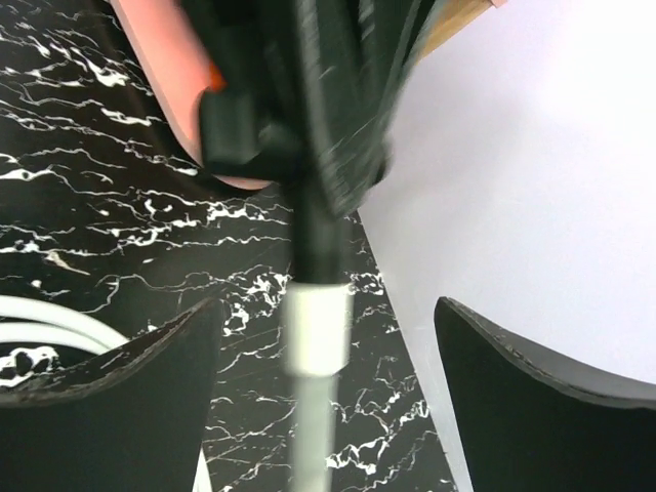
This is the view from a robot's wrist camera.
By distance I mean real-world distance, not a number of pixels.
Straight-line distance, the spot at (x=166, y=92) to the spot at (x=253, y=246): 8 in.
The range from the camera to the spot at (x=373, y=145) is 5 in.
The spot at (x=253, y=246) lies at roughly 20 in from the camera.
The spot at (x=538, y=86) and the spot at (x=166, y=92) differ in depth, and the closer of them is the spot at (x=166, y=92).
